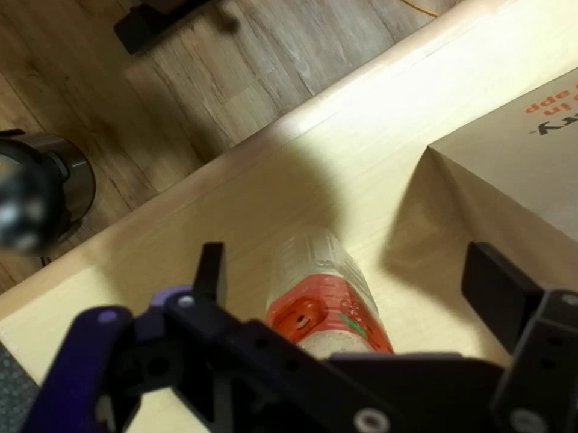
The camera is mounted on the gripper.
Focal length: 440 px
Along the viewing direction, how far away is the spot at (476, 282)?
approx. 156 millimetres

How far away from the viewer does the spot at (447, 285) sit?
approx. 498 millimetres

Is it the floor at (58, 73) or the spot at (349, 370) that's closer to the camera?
the spot at (349, 370)

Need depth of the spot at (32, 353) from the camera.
approx. 523 millimetres

